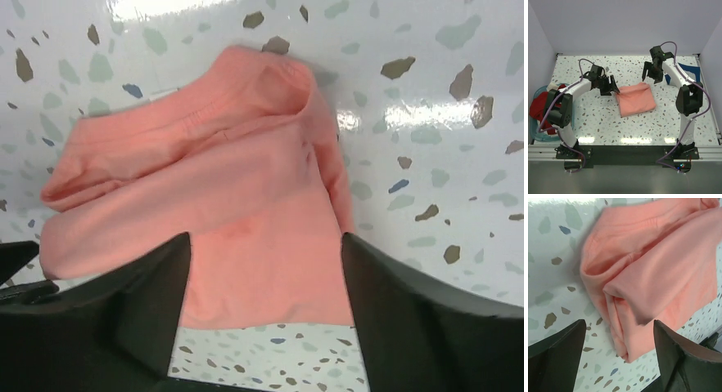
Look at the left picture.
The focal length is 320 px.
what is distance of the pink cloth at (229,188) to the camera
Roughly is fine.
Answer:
21 centimeters.
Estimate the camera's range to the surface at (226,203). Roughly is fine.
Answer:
22 centimeters.
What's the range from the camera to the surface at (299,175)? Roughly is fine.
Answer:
20 centimeters.
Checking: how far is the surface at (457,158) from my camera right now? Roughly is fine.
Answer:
22 centimeters.
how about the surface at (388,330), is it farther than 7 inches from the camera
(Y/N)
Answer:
N.
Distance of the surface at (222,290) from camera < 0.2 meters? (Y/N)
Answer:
N.
